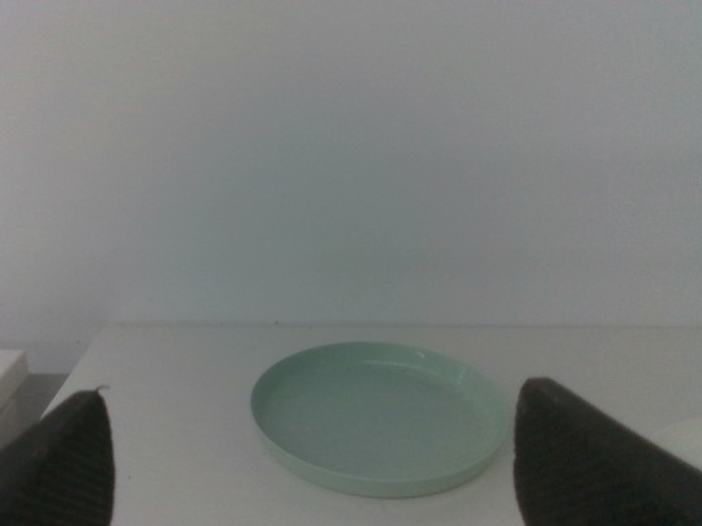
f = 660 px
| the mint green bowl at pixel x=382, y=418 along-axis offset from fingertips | 32 centimeters |
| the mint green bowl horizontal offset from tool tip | 6 centimeters to the right |
